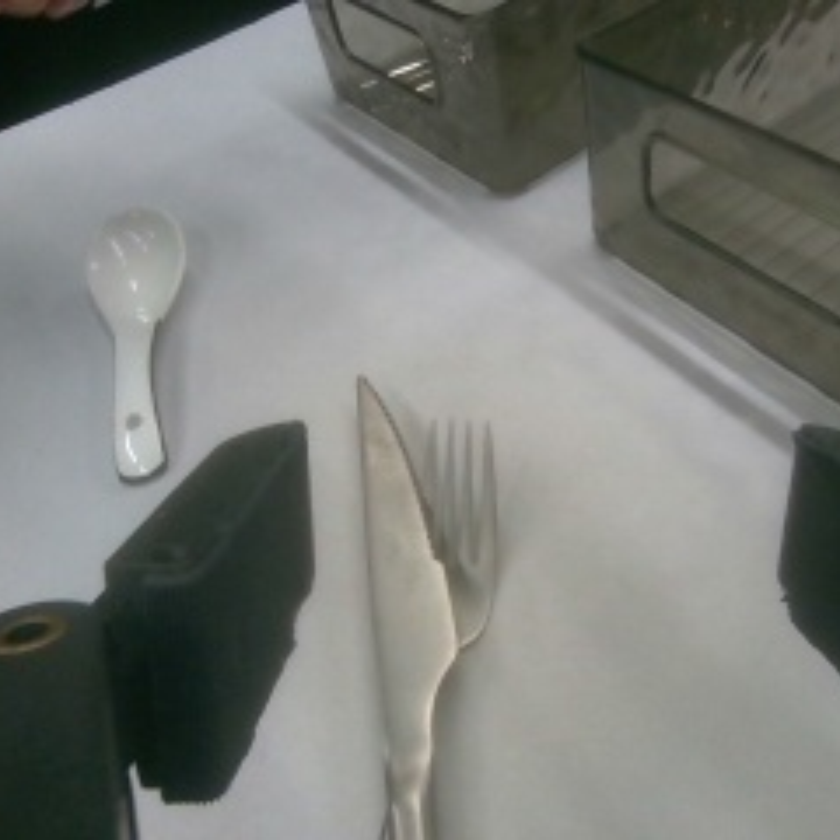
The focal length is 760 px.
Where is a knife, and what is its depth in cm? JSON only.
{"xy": [411, 579], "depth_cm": 20.0}
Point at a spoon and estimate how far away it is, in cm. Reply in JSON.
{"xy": [138, 253], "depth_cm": 32.0}
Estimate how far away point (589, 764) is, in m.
0.178
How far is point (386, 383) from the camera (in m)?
0.266
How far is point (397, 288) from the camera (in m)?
0.297
